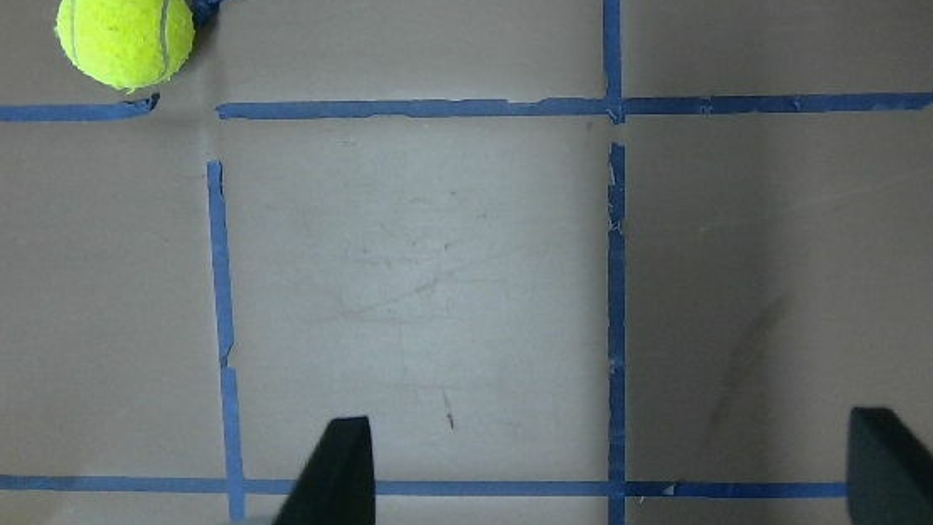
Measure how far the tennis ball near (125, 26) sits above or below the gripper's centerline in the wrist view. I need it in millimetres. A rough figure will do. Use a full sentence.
To bring the jaws onto the tennis ball near (125, 26) vertically in the wrist view, the gripper should travel 98 millimetres up.
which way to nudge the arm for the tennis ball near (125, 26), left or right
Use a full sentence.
Aligning the TCP with the tennis ball near (125, 26) requires a shift to the left.
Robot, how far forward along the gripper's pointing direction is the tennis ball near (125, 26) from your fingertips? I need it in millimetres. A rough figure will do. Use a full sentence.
Counting only the direction the gripper points, the tennis ball near (125, 26) is ahead of the jaw tips by 253 millimetres.
